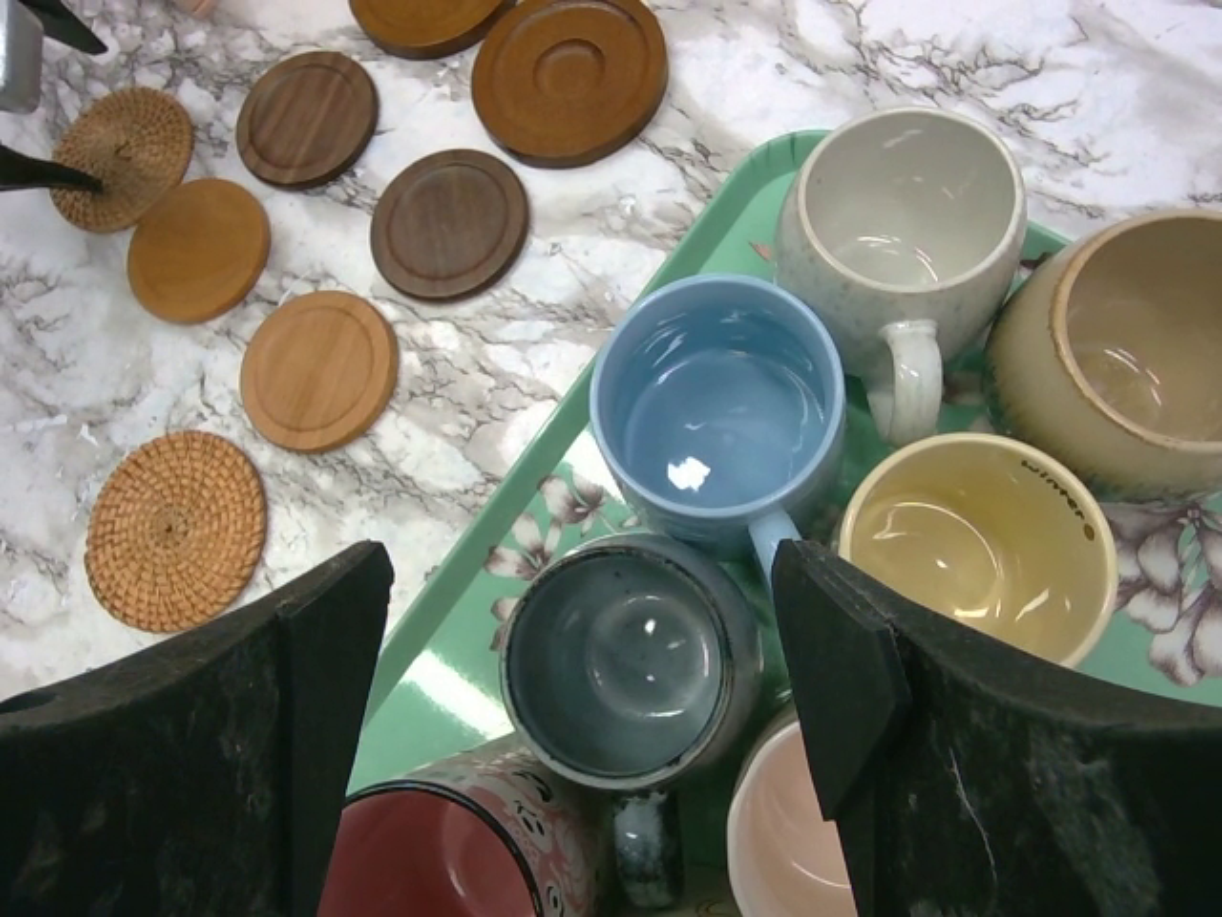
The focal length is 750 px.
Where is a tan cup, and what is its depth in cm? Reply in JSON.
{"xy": [974, 524], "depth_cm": 30.8}
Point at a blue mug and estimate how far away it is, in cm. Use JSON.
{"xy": [718, 377], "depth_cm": 34.9}
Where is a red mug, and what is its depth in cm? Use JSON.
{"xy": [401, 841], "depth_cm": 27.1}
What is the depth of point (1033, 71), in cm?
36.7
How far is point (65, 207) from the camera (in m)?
0.462
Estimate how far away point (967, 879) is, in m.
0.075
